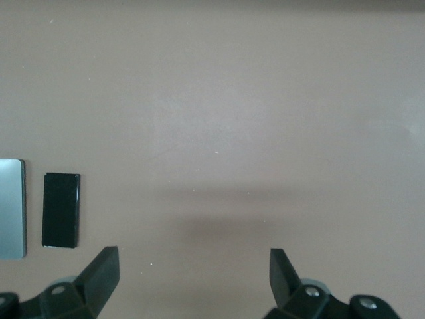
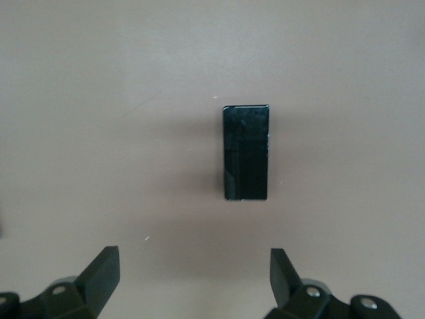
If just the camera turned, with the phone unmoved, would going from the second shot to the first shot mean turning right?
yes
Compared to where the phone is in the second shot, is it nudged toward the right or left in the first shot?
left
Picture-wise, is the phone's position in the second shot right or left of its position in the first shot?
right
